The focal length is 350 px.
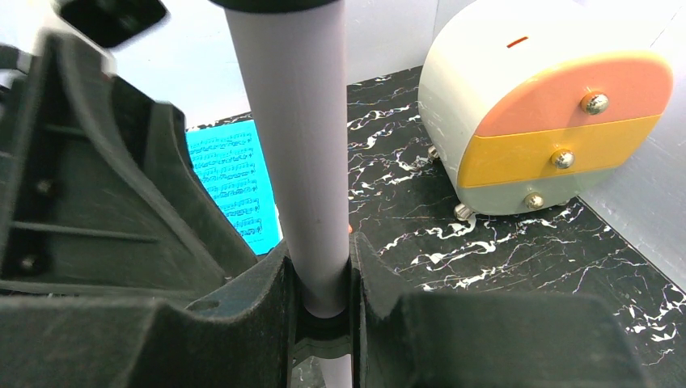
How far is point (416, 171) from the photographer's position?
0.57m

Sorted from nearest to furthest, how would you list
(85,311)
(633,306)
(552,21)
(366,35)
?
(85,311) < (552,21) < (633,306) < (366,35)

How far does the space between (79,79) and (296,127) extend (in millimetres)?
118

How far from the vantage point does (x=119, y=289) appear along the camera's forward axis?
13.9 centimetres

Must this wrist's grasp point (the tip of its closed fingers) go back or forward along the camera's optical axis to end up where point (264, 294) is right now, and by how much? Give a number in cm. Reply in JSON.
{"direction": "back", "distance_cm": 6.9}

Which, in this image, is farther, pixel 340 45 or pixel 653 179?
pixel 653 179

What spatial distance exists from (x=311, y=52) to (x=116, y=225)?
0.413ft

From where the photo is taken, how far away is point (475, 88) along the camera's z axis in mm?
369

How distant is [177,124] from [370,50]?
589mm

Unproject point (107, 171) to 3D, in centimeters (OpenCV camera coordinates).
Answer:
(-9.6, -1.1, 14.1)

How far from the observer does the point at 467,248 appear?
1.571 ft

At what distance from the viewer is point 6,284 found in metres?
0.12

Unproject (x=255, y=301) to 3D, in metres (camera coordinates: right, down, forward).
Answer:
(-0.019, 0.022, 0.074)

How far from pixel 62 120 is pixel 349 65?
0.65 metres

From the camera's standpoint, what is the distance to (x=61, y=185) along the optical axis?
139 millimetres

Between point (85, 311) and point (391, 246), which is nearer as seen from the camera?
point (85, 311)

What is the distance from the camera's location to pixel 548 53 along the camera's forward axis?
32.8cm

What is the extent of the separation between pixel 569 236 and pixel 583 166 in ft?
0.37

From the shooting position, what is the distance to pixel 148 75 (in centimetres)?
58.1

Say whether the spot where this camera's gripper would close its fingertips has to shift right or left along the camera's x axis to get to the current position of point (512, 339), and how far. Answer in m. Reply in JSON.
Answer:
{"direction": "right", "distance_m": 0.023}

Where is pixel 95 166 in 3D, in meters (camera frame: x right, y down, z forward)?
(-0.101, -0.012, 0.141)

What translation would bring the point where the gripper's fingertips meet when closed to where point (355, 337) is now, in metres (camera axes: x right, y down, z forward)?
(0.012, 0.026, -0.040)

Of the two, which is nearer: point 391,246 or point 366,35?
point 391,246

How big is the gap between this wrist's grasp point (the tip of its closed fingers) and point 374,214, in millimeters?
374

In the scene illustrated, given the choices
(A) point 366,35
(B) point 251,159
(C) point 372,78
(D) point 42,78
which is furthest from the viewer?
(C) point 372,78

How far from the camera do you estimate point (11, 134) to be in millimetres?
136

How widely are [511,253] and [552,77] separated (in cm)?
24.3
